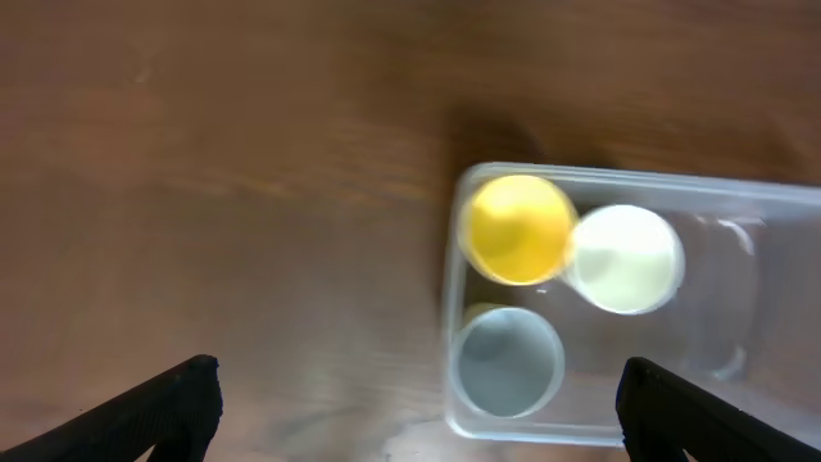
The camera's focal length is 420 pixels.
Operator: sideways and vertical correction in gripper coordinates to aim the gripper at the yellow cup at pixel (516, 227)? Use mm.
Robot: Move 73 mm to the right and 56 mm down.
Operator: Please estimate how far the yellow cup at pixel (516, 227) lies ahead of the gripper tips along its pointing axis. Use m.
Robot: That'd be 0.198 m.
